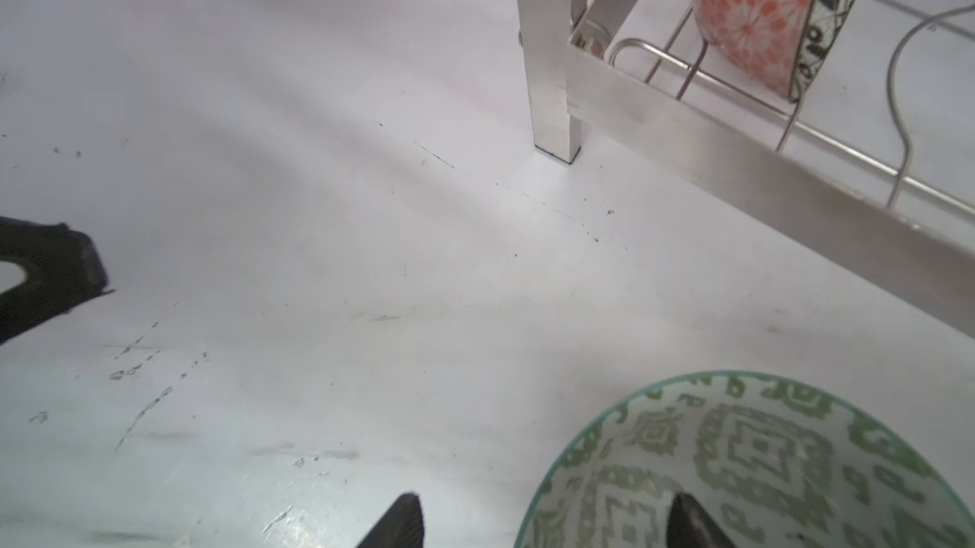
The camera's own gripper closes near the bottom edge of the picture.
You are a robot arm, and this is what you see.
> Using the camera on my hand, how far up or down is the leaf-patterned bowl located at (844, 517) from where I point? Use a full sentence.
According to the wrist camera, the leaf-patterned bowl located at (844, 517) sits relative to the claw's center line at 2.8 centimeters down.
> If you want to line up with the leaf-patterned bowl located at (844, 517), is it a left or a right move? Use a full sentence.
For alignment with the leaf-patterned bowl located at (844, 517), the direction of travel is right.
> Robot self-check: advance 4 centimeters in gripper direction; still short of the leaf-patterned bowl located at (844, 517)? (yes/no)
No.
